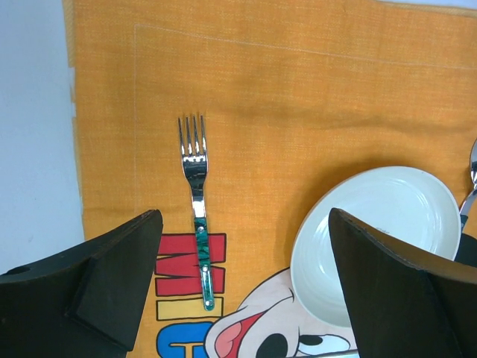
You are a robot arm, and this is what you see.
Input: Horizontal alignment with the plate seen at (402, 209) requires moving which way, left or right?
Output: right
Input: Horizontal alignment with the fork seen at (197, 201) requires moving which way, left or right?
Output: left
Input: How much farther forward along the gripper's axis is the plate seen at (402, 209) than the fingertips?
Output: around 0.104 m
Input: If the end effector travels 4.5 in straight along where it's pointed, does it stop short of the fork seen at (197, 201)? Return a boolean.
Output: false
